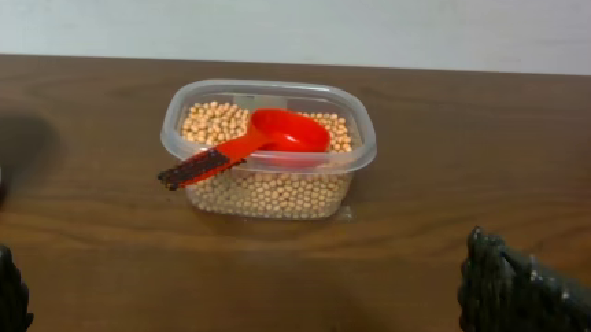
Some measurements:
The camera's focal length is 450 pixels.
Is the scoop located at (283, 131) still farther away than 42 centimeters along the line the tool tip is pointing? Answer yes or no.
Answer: No
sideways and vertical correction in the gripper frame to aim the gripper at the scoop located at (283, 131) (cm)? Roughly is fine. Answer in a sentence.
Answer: Go 4 centimeters right and 8 centimeters down.
